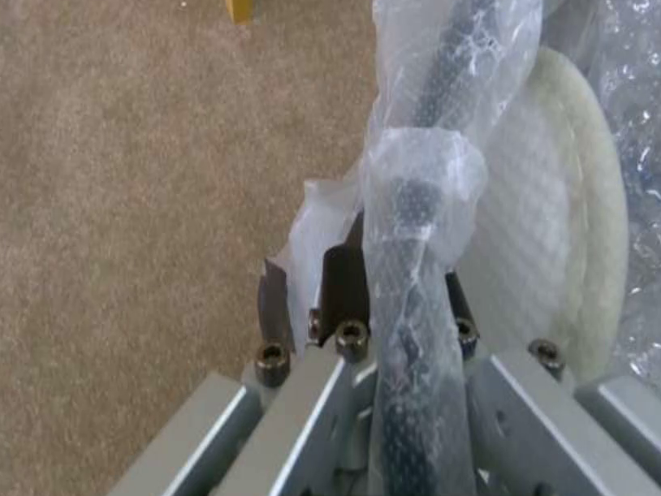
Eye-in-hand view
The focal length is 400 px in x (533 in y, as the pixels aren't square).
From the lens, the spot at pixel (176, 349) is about 0.38 meters away.
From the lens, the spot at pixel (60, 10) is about 0.50 meters away.
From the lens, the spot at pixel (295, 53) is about 0.52 meters away.
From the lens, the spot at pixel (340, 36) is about 0.55 meters away.
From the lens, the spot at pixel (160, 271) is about 0.40 meters away.
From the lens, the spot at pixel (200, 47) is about 0.51 meters away.
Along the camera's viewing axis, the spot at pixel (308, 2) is 0.56 meters out.
